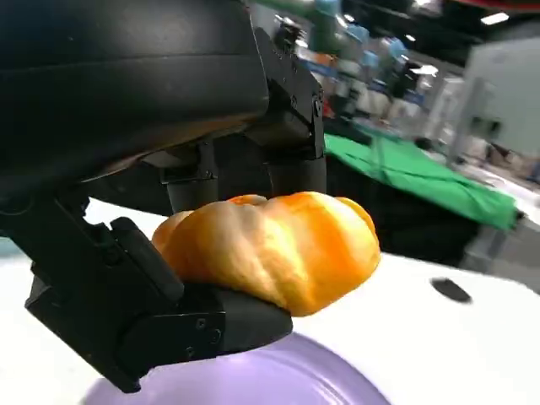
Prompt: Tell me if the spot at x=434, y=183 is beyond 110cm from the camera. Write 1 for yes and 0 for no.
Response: 0

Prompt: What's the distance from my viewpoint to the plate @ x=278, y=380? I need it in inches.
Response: Roughly 9.2in.

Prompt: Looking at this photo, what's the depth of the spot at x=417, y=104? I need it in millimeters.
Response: Roughly 5139mm.

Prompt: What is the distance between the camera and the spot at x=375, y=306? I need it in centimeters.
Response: Roughly 37.8cm.

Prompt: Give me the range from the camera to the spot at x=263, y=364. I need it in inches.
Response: Roughly 9.5in.

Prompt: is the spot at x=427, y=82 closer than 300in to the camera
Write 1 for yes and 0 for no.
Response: 1

